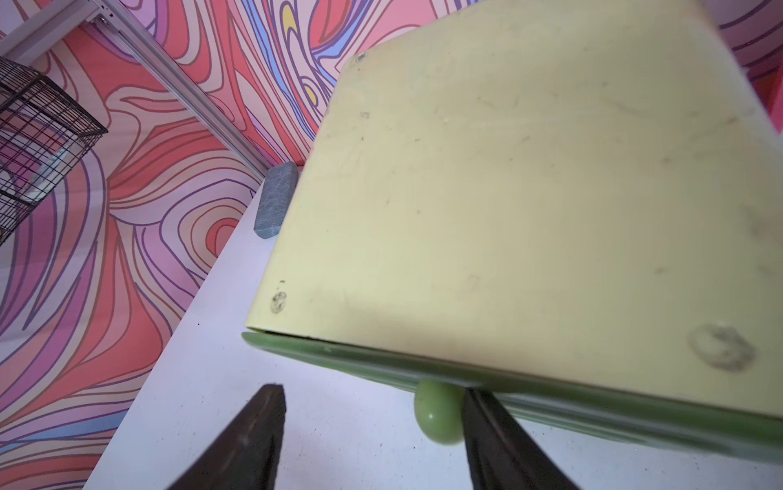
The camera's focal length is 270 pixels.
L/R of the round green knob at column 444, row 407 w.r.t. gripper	right
